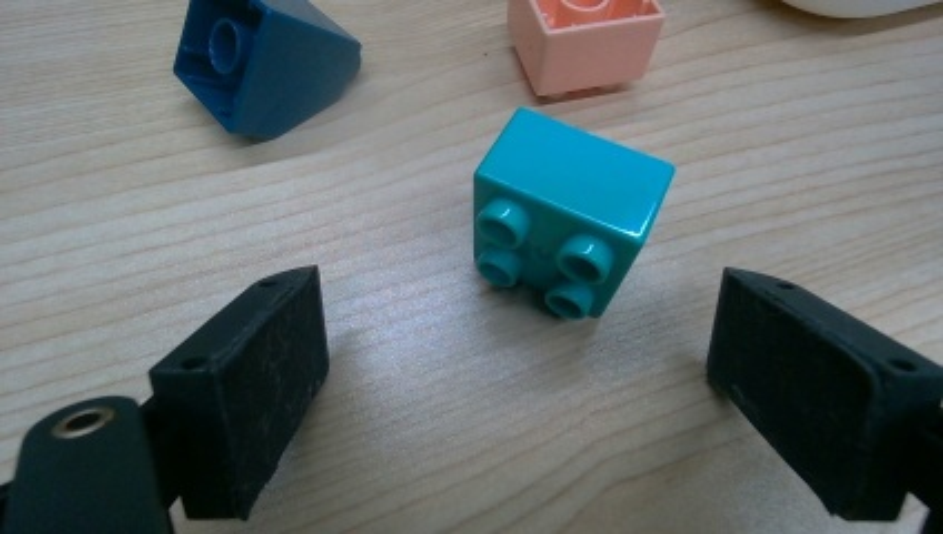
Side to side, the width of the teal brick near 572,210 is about 1.2 in.
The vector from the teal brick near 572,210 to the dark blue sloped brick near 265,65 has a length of 3.3 in.
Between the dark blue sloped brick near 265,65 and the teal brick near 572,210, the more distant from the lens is the dark blue sloped brick.
